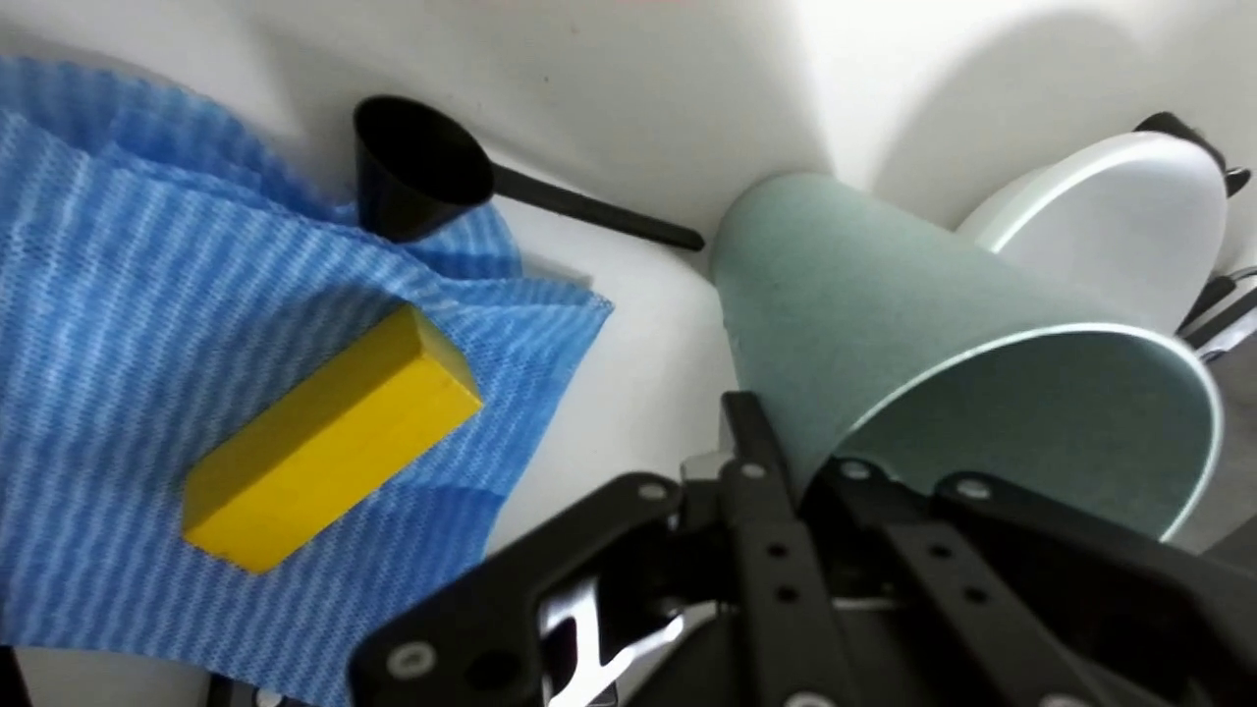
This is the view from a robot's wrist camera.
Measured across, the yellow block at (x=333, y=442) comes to 3.6 centimetres.
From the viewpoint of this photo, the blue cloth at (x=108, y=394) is 18.4 centimetres away.
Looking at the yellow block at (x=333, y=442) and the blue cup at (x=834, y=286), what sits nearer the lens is the blue cup.
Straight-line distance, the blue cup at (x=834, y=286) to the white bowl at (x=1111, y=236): 19.7 centimetres.
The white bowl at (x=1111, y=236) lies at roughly 29.1 centimetres from the camera.
